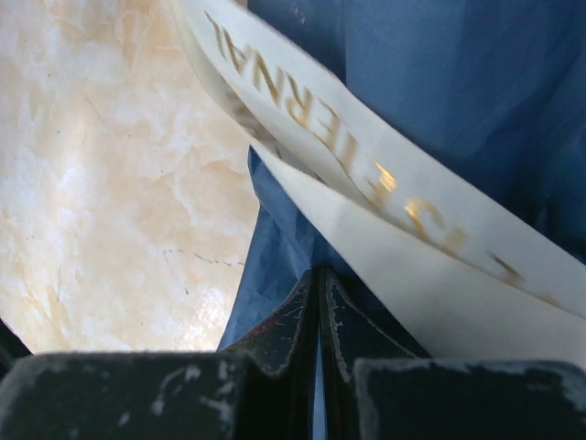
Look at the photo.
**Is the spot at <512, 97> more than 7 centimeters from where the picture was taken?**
yes

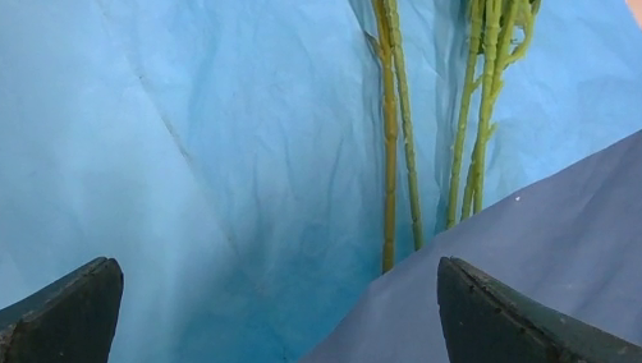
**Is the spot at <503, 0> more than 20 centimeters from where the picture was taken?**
yes

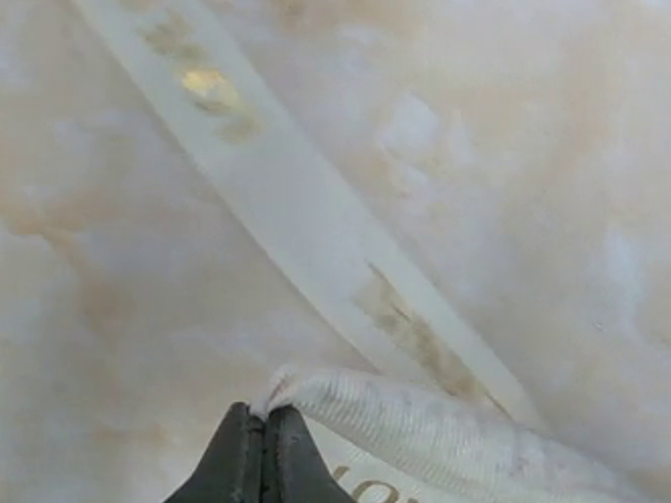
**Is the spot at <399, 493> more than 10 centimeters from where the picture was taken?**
yes

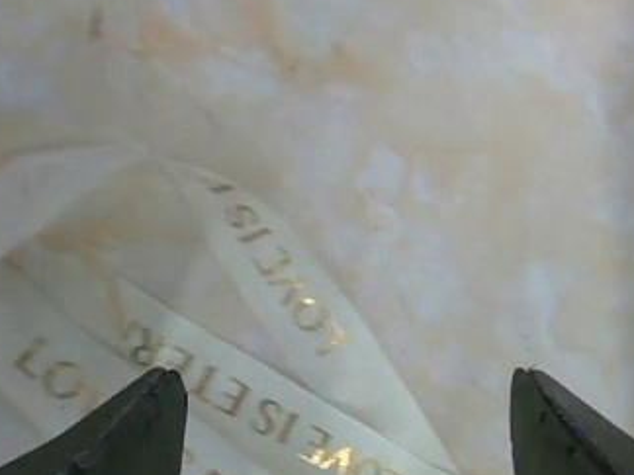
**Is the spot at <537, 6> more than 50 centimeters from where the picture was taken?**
no

